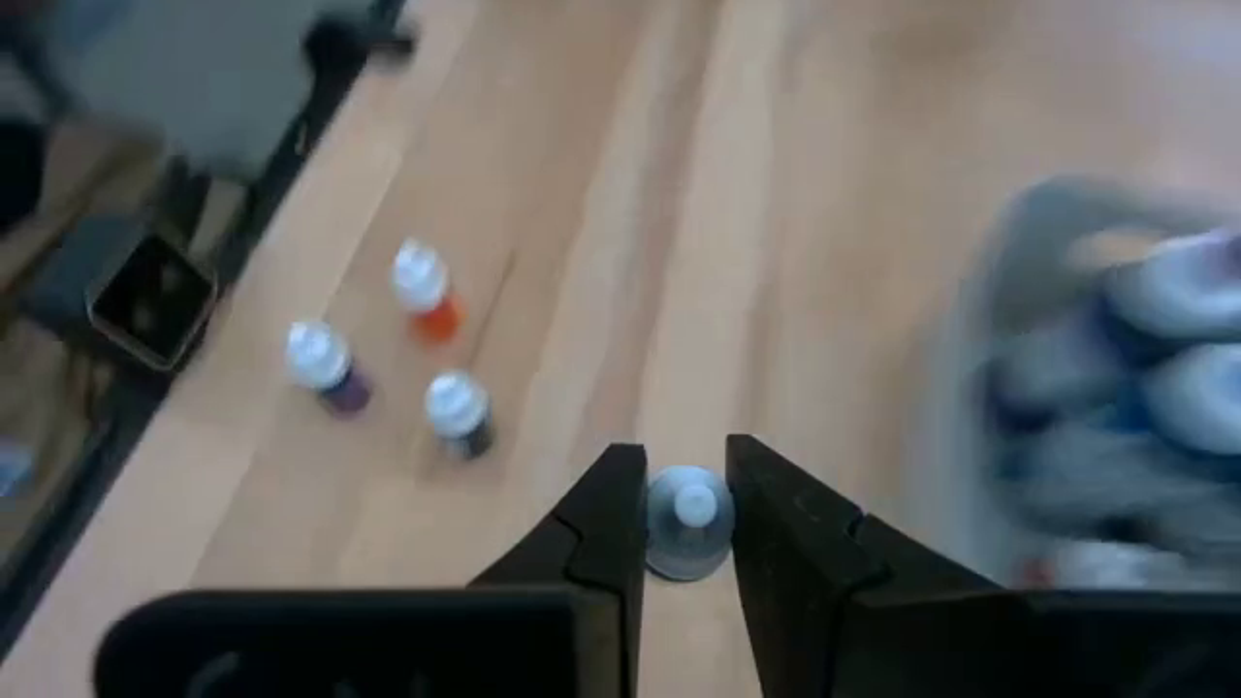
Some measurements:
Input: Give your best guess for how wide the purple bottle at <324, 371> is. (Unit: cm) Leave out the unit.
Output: 1.9
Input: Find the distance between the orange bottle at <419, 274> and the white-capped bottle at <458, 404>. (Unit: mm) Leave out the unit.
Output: 56
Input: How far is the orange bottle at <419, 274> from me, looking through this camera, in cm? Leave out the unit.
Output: 23.3
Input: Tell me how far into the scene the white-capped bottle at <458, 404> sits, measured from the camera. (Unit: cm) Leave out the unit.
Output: 20.9
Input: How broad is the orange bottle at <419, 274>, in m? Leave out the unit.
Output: 0.019
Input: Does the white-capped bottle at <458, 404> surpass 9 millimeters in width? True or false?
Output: true
